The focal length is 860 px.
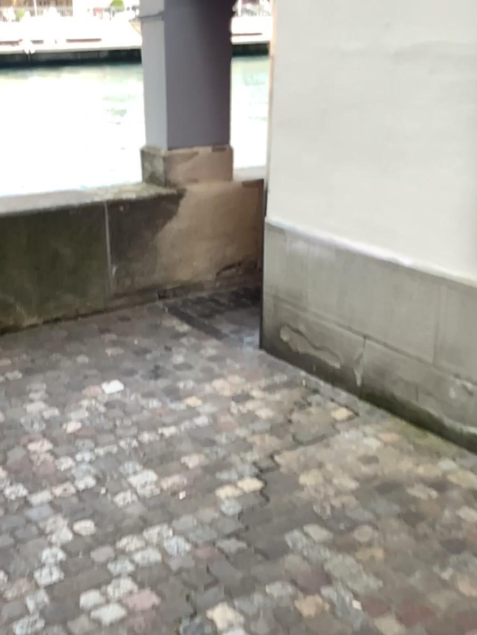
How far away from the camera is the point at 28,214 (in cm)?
484

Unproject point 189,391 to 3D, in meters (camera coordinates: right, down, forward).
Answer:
(-0.23, 0.35, 3.96)

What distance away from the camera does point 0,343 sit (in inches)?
182

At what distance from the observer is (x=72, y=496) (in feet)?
10.1

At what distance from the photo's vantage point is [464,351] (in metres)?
3.38

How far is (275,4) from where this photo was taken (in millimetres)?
4038

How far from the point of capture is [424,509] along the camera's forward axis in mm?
2948

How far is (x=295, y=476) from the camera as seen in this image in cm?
319

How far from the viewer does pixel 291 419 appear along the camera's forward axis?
12.0ft

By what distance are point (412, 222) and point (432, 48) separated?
65 centimetres

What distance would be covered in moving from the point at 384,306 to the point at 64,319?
2044 mm

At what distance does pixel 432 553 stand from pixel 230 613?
700mm

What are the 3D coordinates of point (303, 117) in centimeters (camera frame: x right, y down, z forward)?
(29, -91, 402)

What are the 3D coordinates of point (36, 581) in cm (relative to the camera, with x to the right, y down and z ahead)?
(-63, 82, 260)

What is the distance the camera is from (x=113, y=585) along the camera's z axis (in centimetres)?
257

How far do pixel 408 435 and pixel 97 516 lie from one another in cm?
134

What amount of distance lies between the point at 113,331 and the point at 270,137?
4.54ft
